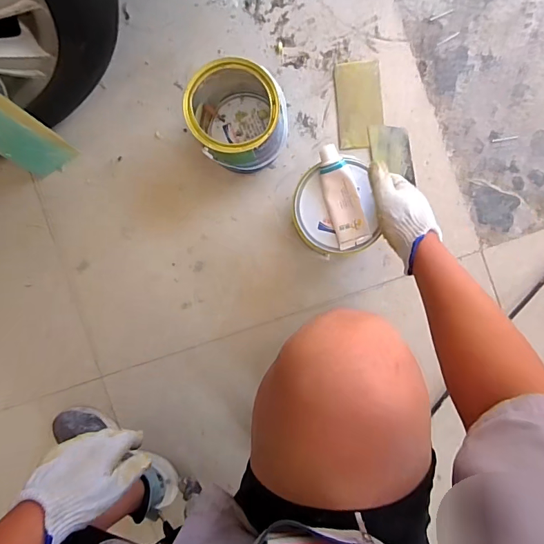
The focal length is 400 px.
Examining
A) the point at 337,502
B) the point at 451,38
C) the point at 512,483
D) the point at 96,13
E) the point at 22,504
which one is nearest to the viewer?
the point at 512,483

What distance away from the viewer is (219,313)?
83.1 cm

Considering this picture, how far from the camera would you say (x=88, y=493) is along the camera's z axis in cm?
44.0

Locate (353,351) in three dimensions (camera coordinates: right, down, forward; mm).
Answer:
(65, 63, 319)

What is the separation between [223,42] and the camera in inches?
31.11

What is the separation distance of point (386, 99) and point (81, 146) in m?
0.615

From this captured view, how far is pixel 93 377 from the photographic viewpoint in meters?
0.826

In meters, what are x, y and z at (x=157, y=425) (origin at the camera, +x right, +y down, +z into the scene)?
(-0.242, 0.324, 0.841)

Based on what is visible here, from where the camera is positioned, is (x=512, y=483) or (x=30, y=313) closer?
(x=512, y=483)

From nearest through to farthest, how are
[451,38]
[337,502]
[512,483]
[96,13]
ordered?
1. [512,483]
2. [337,502]
3. [96,13]
4. [451,38]

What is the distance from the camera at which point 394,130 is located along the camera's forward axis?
2.507ft

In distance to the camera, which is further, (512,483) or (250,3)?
(250,3)

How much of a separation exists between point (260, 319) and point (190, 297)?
0.152m

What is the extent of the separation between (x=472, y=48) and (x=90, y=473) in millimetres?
923

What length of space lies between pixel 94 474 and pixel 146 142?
2.002ft

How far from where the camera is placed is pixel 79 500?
430 millimetres

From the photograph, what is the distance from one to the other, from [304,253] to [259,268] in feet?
0.314

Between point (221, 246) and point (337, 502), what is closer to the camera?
point (337, 502)

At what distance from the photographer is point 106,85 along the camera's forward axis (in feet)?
2.642

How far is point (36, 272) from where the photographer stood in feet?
2.759

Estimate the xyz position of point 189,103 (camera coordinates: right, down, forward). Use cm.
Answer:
(-13.5, -27.5, 65.4)

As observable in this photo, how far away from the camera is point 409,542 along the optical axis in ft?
1.154

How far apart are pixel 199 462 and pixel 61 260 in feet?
1.684
